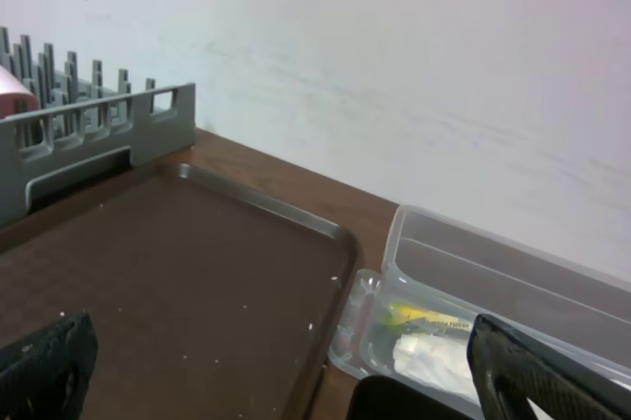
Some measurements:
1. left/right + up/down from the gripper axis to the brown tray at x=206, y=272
7.0 cm to the left; 13.7 cm down
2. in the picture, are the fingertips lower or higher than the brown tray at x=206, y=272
Lower
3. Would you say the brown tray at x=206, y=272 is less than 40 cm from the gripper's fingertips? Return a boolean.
True
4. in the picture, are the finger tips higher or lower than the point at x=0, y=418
Higher
